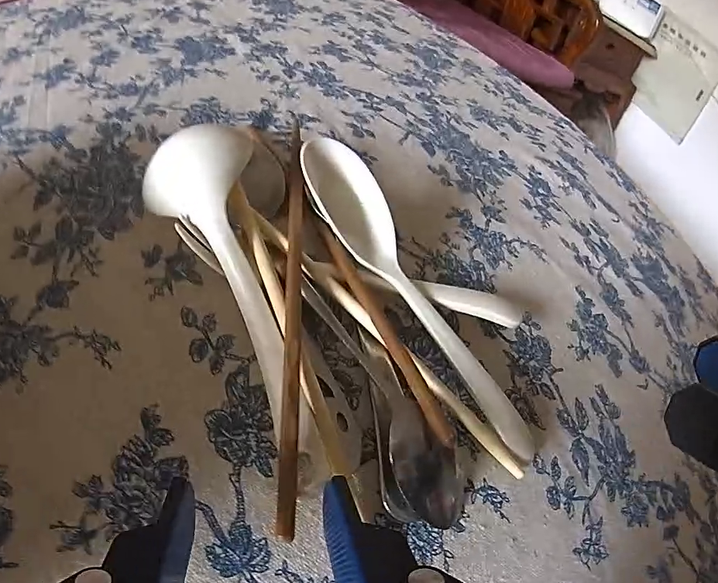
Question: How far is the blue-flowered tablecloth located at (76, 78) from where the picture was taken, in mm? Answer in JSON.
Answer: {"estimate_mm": 271}

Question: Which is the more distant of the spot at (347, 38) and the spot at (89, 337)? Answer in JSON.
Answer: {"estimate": "spot at (347, 38)"}

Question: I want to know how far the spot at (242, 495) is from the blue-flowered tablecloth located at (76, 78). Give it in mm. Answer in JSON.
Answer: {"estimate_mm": 304}

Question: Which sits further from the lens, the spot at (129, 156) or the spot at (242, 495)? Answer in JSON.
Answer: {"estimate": "spot at (129, 156)"}

